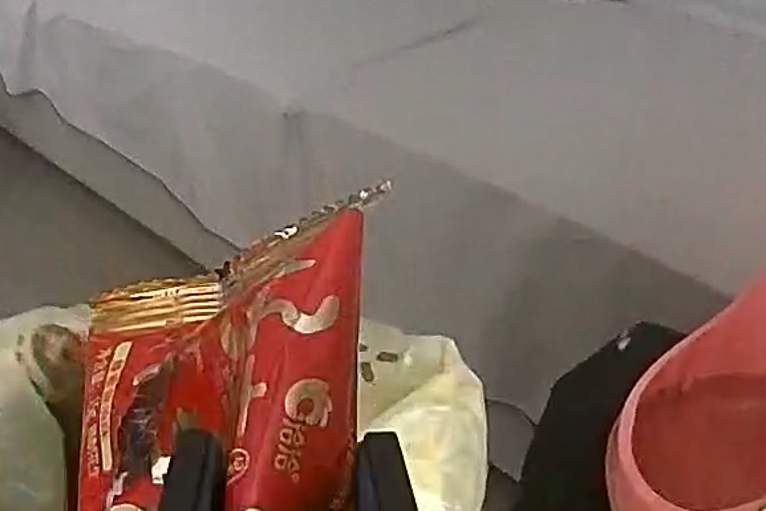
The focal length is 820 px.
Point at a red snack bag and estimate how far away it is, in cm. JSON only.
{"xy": [294, 304], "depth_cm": 12.0}
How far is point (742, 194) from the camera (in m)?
0.66
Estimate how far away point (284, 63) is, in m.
0.99
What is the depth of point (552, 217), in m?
0.68
